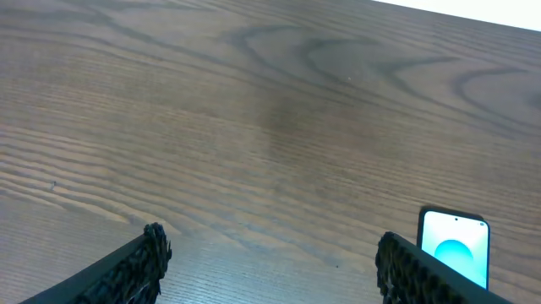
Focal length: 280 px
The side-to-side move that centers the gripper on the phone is 20.1 centimetres right.
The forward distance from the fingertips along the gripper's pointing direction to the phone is 16.1 centimetres.
